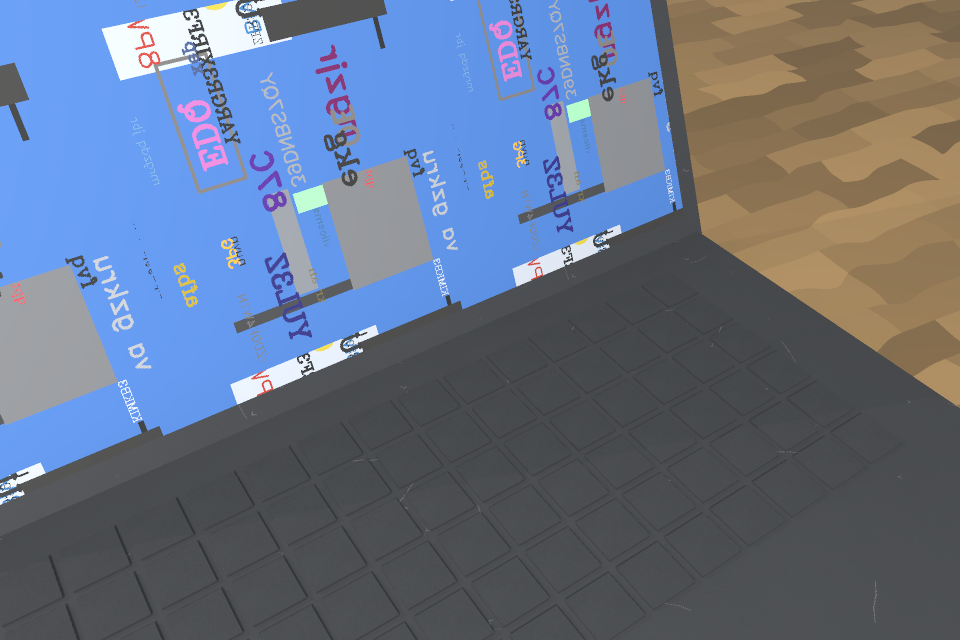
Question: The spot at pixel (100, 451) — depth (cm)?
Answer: roughly 27.0 cm

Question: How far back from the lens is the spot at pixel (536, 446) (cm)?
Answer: roughly 28.7 cm

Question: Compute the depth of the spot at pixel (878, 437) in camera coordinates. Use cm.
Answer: roughly 29.1 cm

